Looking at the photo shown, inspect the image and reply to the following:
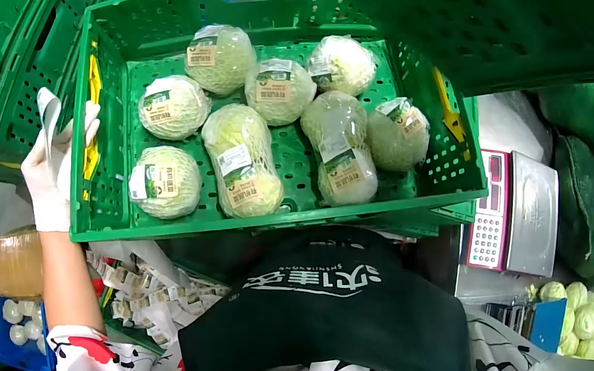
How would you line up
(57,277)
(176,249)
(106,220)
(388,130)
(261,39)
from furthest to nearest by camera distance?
1. (176,249)
2. (261,39)
3. (388,130)
4. (106,220)
5. (57,277)

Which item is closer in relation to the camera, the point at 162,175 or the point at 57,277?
the point at 57,277

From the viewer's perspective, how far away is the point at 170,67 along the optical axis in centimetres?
60.5

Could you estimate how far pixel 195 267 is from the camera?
1.34 m

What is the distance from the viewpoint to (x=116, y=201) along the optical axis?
50.6 centimetres

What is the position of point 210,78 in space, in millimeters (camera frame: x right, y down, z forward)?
(-143, -187, 517)

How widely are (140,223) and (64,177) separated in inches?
8.68

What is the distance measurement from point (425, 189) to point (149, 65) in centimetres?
62.6

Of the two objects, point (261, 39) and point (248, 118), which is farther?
point (261, 39)

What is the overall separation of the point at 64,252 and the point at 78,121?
0.613ft

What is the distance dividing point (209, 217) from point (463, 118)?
1.554ft

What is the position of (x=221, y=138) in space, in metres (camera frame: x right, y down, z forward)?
(-0.119, -0.077, 0.500)

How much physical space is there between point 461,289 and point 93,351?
0.80 metres

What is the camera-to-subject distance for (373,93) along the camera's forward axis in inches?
25.68

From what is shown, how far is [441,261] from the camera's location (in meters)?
1.35

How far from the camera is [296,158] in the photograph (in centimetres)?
61.2

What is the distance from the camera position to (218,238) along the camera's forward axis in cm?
130.0

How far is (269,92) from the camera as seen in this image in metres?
0.50

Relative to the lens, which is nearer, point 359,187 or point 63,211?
point 63,211

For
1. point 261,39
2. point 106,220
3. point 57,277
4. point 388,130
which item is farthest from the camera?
point 261,39

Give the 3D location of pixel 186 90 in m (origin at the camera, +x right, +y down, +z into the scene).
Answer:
(-0.177, -0.159, 0.489)

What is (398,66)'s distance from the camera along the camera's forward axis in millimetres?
637

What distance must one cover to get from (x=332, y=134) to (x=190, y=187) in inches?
9.71
